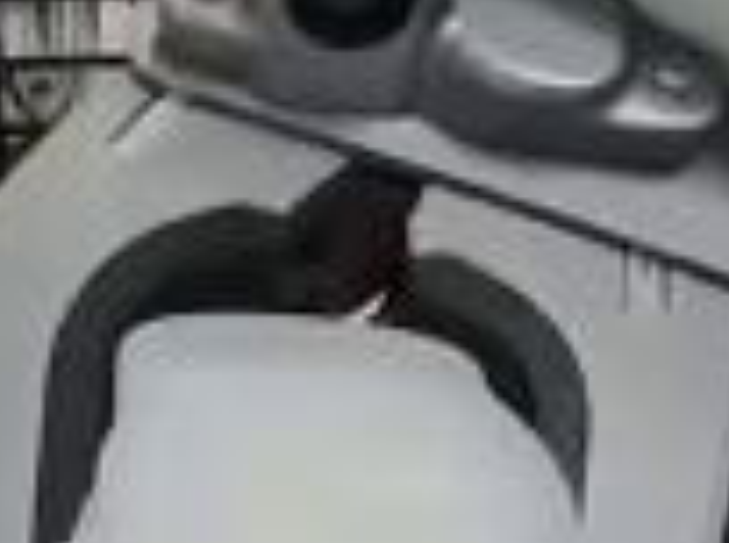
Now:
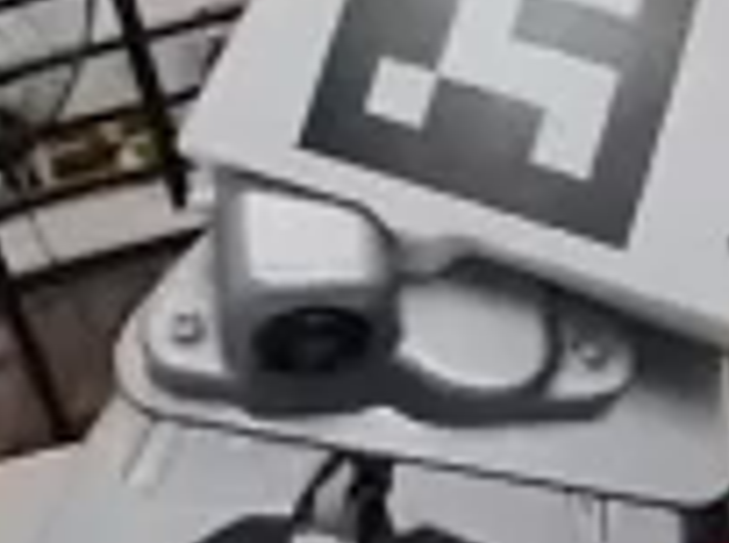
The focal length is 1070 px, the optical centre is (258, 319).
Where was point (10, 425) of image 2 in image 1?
out of view
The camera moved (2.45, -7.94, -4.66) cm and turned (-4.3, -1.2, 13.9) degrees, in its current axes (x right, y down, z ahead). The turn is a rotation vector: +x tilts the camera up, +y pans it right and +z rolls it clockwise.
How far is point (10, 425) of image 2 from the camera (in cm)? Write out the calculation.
Match in image 1: out of view, so can't triangulate
Depth by eye ≈ 232.1 cm
